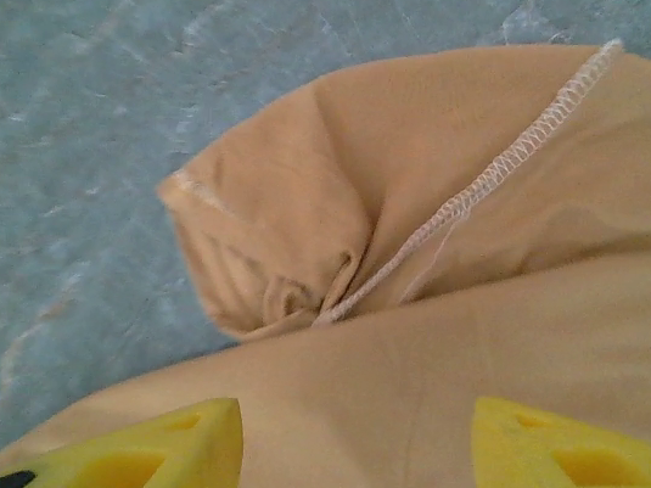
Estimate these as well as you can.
The camera is separated from the spot at pixel (582, 162) by fifteen centimetres.
The straight-line distance between the spot at pixel (461, 324) and the spot at pixel (529, 414) is eight centimetres.
From where the picture was taken, the spot at pixel (246, 331) is about twenty-one centimetres away.
Taking depth into account, the spot at pixel (100, 340) and the spot at pixel (582, 162) are twenty-four centimetres apart.
From the camera's viewpoint, the closer of the spot at pixel (100, 340) and the spot at pixel (461, 324) is the spot at pixel (461, 324).
The z-distance from the camera to the spot at pixel (529, 414) is eight centimetres.
